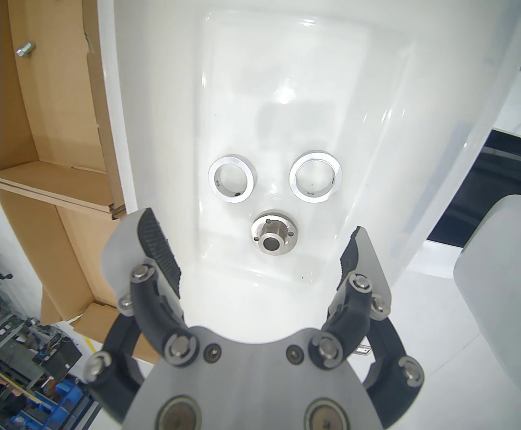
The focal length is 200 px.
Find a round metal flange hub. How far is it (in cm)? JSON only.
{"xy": [274, 233], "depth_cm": 21.0}
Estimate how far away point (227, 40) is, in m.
0.159
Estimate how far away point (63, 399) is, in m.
2.951
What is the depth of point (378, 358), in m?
0.070
